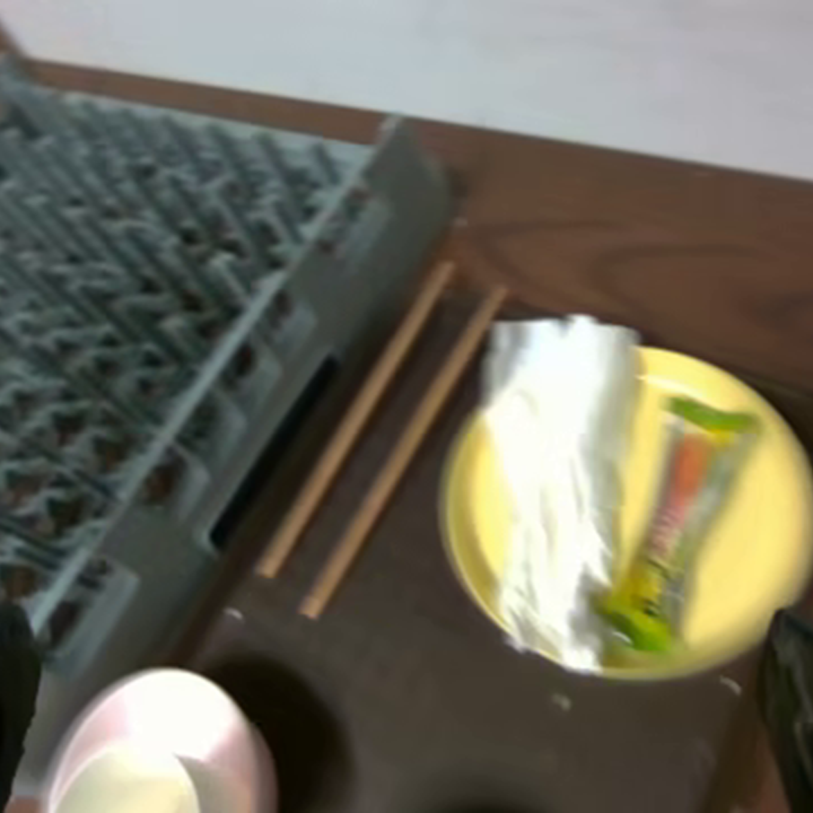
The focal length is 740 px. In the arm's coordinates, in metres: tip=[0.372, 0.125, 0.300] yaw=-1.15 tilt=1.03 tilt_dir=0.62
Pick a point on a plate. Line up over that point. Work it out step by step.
Plate: at (759, 552)
Going straight down, the gripper lands: below the image
Offset right in the image ≈ 0.096 m
Offset up in the image ≈ 0.112 m
Image right, in the arm's axes = (cos(yaw), sin(yaw)) = (cos(-1.15), sin(-1.15)) = (0.408, -0.913)
Image up, in the arm's axes = (-sin(yaw), cos(yaw)) = (0.913, 0.408)
Move = offset right · image right + offset up · image up = 0.096 · (0.408, -0.913) + 0.112 · (0.913, 0.408) = (0.141, -0.042) m
New position = tip + move = (0.372, 0.125) + (0.141, -0.042) = (0.513, 0.083) m
Length of the move = √(0.141² + (-0.042)²) = 0.147 m
Lined up to begin with (within 0.02 m)? 0.147 ≥ 0.02, so no
